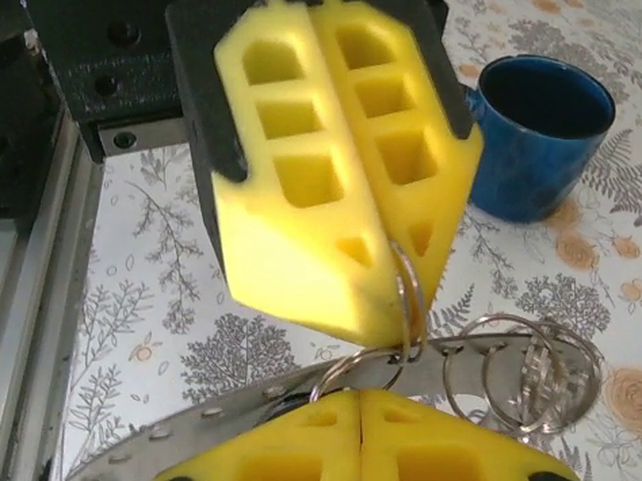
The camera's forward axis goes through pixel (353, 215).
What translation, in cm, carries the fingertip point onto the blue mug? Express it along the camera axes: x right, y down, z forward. (10.8, -8.3, 21.7)
